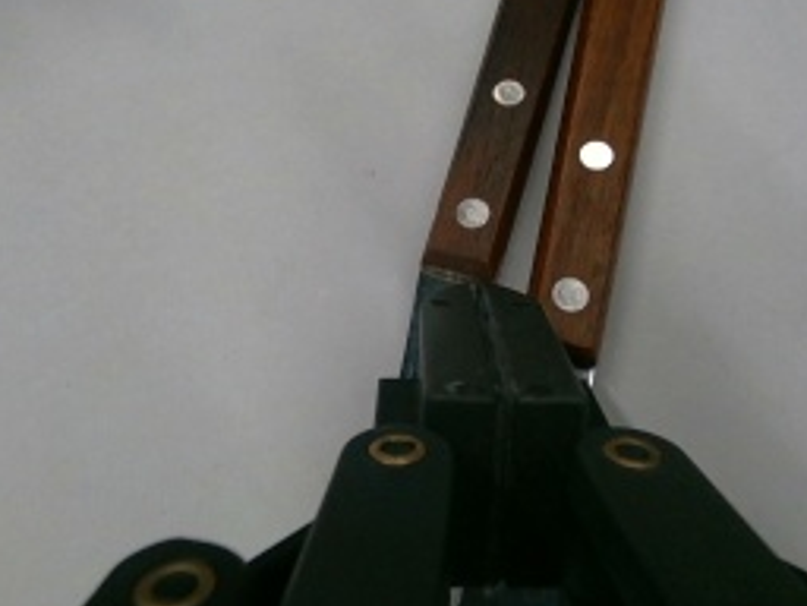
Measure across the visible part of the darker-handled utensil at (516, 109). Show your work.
Physical span ≈ 1.3 cm
Opposite edges: (473, 96), (542, 117)
Span in the image = √((542 − 473)² + (117 − 96)²) = 72 px
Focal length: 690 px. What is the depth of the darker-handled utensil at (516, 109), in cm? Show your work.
Depth = focal length × physical span ÷ span in the image = 690 × 1.3 ÷ 72 = 12.5 cm
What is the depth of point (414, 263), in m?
0.125
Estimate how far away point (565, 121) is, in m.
0.125
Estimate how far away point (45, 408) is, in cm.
11.7
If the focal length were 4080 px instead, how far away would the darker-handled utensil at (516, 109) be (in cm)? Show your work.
Depth = focal length × physical span ÷ span in the image = 4080 × 1.3 ÷ 72 = 73.7 cm
